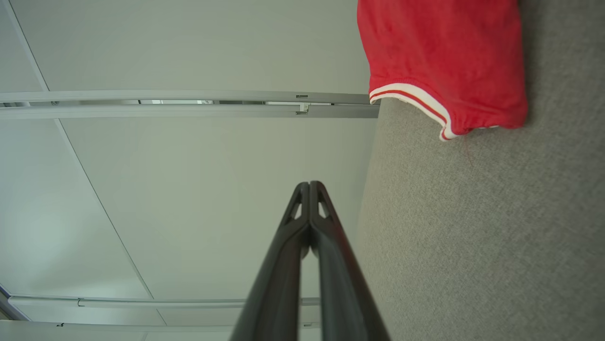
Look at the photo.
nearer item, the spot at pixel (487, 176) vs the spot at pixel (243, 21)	The spot at pixel (487, 176)
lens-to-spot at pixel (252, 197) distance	69.8 centimeters
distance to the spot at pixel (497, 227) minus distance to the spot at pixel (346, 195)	-58.2 centimeters
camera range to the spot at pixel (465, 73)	13.5 centimeters
